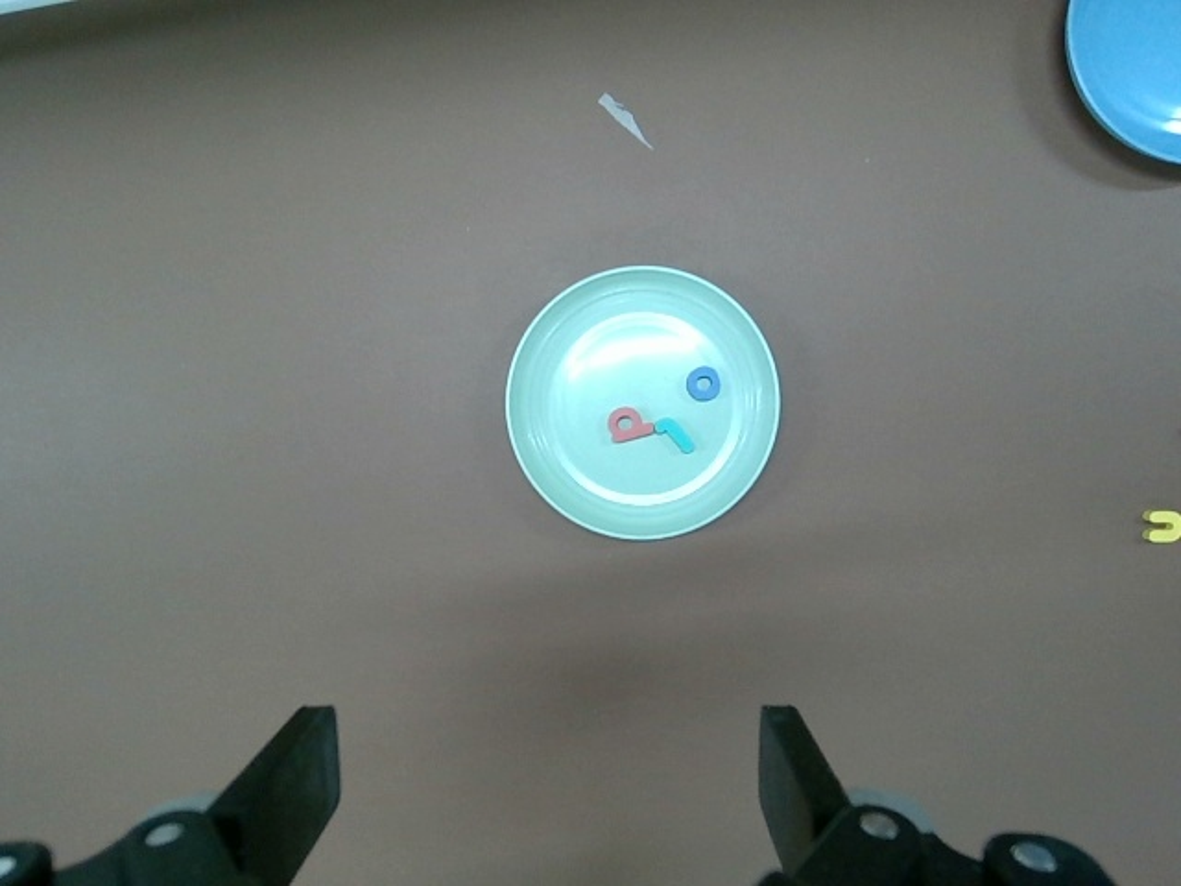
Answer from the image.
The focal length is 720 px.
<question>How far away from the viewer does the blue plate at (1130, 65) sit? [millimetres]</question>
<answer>Around 512 mm.</answer>
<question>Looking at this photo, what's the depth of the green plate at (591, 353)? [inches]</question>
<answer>It's about 21.1 in away.</answer>
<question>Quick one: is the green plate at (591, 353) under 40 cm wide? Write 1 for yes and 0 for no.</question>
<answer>1</answer>
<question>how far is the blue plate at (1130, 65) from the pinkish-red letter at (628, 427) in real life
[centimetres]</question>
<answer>Close to 44.5 cm.</answer>
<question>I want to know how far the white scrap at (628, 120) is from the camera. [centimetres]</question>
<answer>I'd estimate 53.4 cm.</answer>
